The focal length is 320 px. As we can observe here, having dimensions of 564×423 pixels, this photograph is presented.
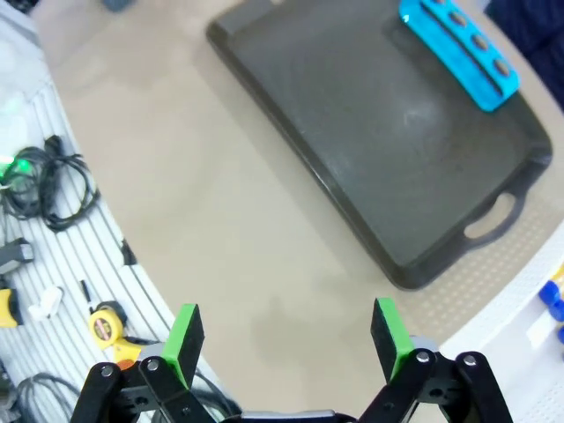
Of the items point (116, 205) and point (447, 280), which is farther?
point (116, 205)

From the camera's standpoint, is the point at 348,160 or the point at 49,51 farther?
the point at 49,51

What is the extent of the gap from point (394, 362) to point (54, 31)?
0.666 metres

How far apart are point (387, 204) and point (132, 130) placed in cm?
31.8

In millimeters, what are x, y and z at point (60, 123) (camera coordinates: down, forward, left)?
(-192, 525, 456)

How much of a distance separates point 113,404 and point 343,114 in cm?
33.7

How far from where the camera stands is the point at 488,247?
319mm

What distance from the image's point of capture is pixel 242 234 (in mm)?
344

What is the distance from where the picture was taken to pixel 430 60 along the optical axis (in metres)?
0.338

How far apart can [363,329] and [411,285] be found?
0.072 metres

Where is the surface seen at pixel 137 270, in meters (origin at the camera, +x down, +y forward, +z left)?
(0.088, 0.491, 0.242)

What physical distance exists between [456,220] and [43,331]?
746mm

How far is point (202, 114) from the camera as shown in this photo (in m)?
0.358

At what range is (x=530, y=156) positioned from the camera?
0.317 m

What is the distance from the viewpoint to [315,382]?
0.324 m

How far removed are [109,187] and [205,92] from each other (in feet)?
0.554

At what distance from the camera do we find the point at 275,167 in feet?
1.137

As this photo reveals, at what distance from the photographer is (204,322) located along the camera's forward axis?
1.115 ft

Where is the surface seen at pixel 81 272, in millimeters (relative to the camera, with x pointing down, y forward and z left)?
(101, 498, 367)

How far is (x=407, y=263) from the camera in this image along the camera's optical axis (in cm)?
32.3

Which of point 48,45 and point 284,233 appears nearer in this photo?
point 284,233
